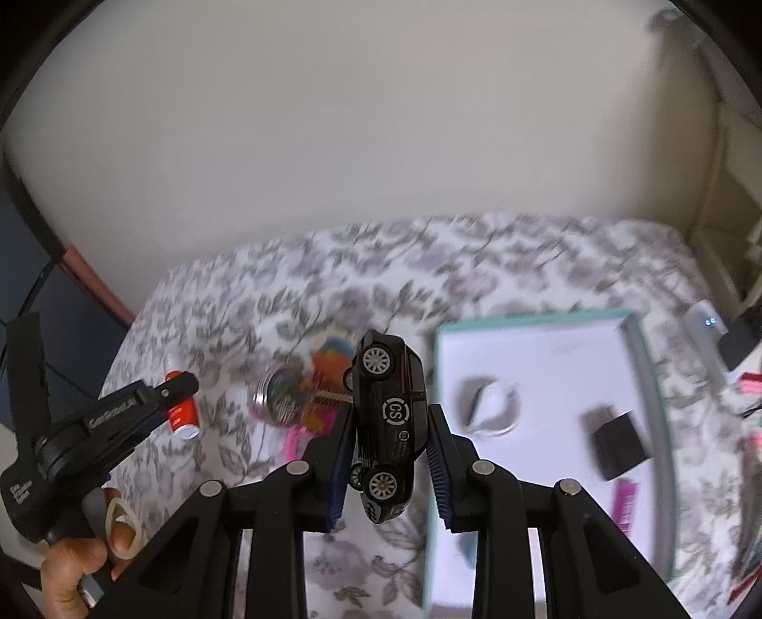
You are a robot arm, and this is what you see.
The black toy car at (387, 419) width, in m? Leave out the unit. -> 0.026
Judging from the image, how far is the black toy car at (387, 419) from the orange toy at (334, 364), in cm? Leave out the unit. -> 19.5
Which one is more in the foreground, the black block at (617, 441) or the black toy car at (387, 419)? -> black toy car
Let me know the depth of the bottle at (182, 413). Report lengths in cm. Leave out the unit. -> 17.1
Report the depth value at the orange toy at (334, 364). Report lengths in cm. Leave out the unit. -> 29.1
